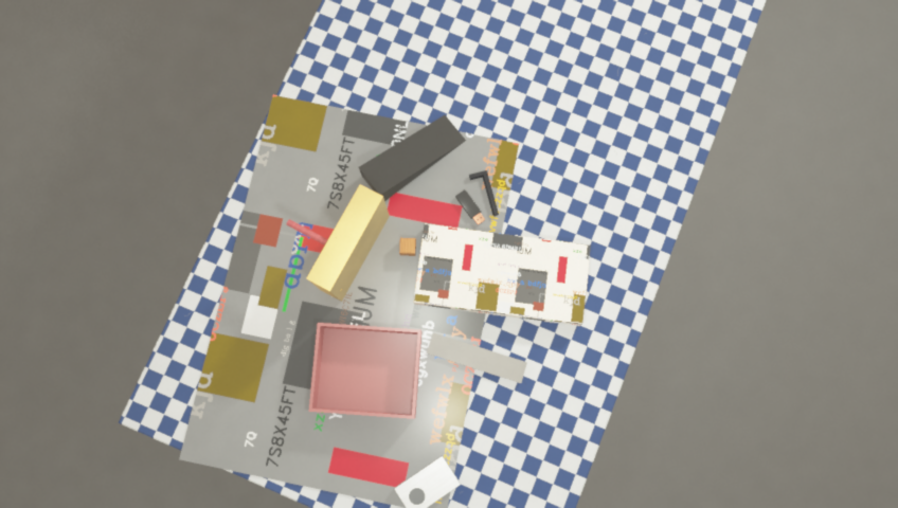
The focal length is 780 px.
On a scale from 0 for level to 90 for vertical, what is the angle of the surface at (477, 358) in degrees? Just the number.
0
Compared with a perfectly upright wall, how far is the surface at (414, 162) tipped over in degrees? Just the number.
73
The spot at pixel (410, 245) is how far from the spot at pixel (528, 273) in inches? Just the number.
6
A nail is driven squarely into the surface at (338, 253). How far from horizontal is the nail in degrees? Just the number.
90
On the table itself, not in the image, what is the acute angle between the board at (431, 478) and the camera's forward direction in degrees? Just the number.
55
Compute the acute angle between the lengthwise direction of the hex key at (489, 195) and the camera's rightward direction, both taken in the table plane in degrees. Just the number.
75
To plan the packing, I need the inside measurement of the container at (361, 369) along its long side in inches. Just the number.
5
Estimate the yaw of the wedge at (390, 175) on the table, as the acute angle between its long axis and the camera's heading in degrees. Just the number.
50
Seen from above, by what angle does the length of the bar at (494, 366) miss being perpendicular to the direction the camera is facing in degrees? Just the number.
18
